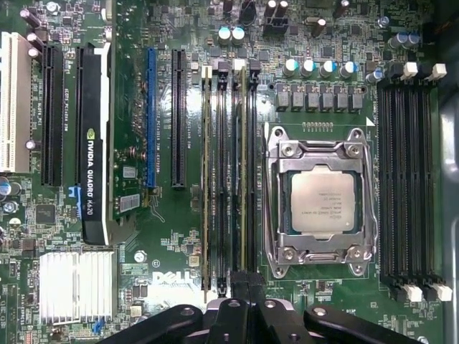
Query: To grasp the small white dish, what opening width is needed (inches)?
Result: not in frame
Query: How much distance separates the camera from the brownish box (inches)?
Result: no brownish box visible
